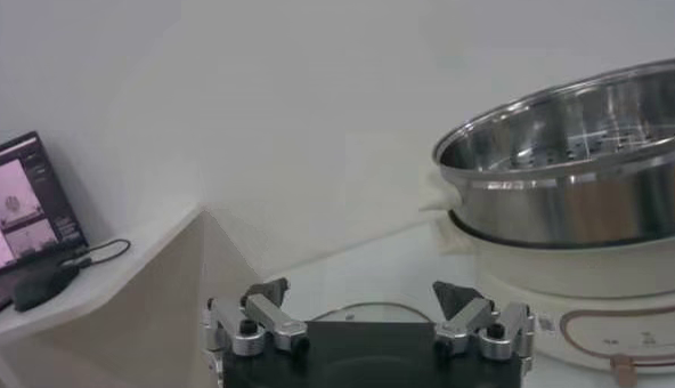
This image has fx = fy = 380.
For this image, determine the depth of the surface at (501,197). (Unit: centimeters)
About 32.0 cm.
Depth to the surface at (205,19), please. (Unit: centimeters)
About 69.1 cm.
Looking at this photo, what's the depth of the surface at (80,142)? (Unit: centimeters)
About 77.2 cm.
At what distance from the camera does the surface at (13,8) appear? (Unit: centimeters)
About 70.4 cm.
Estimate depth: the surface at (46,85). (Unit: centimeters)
About 74.1 cm.
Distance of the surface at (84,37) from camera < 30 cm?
No.
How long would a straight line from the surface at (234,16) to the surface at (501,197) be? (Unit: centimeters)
About 59.1 cm.
